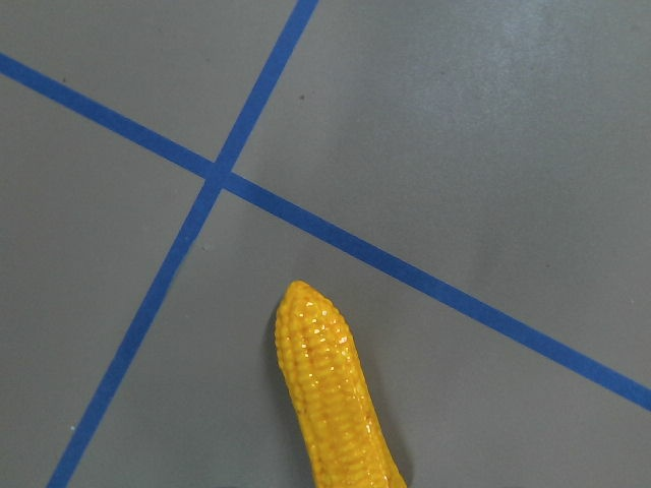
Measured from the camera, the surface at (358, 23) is 24.4 centimeters away.
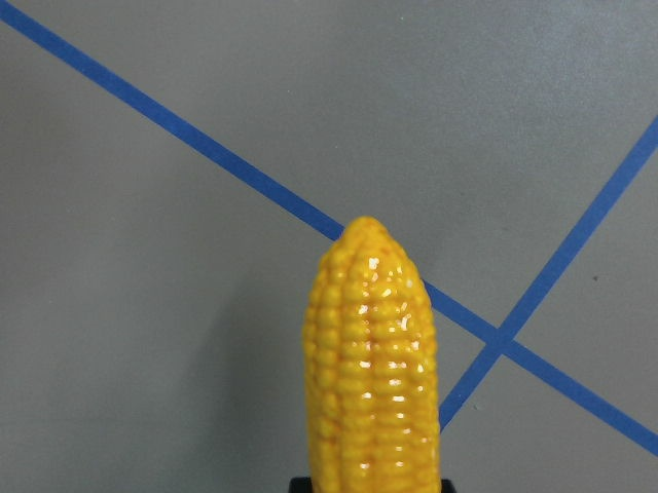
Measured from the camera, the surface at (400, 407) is 13.8 centimeters away.
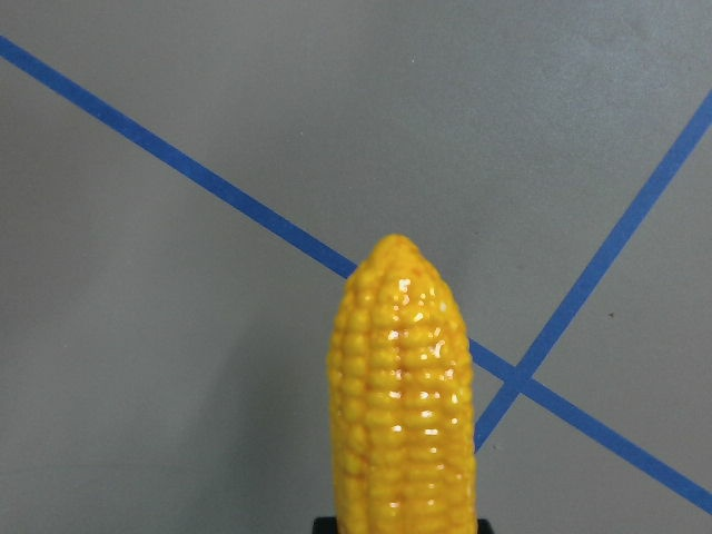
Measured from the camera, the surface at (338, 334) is 14.3 centimeters away.
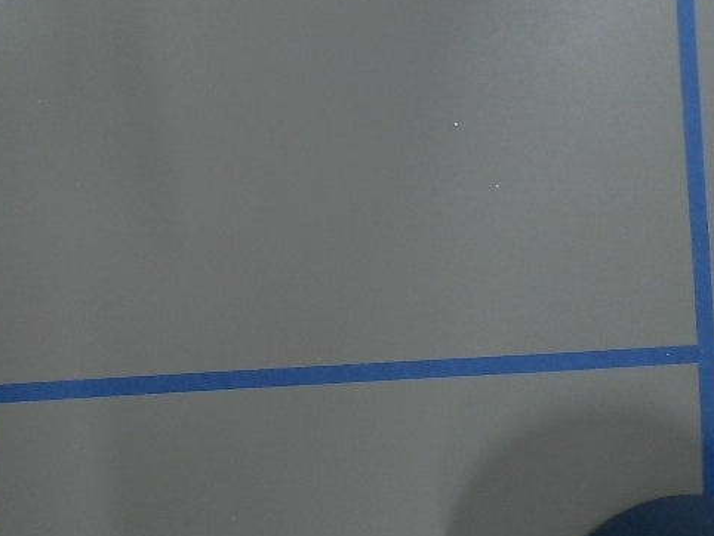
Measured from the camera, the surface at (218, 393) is 36.7 centimeters away.
